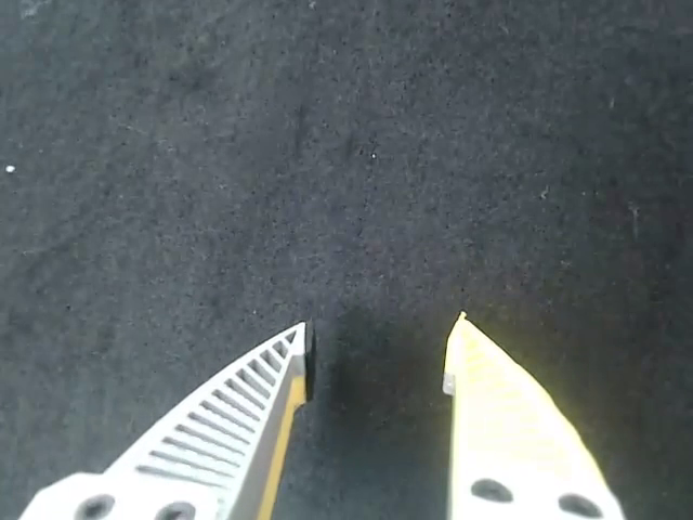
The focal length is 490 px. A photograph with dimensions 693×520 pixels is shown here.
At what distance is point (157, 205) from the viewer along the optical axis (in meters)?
0.143

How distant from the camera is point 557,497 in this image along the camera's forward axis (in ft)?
0.230

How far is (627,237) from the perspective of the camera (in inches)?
5.21

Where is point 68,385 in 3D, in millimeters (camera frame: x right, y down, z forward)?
(-75, 37, 140)

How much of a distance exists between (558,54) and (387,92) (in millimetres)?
49

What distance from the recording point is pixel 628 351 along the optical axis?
13.0 cm

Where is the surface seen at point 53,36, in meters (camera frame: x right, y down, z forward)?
(-0.086, -0.066, 0.151)

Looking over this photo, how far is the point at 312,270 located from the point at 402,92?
0.057 meters

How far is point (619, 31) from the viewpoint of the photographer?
13.8 cm

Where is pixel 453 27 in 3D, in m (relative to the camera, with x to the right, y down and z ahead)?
(0.034, -0.064, 0.141)

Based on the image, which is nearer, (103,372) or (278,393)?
(278,393)

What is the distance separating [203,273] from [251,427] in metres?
0.060

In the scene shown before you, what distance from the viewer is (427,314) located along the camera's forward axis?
13.4cm

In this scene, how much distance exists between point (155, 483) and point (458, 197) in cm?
10.1

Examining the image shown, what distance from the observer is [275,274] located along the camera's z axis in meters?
0.138

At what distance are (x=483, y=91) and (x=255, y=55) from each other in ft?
0.219

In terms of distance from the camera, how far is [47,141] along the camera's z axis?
0.483ft

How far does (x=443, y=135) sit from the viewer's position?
5.46 inches

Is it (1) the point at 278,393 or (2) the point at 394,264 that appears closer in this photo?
(1) the point at 278,393

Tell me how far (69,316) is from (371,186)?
3.70 inches
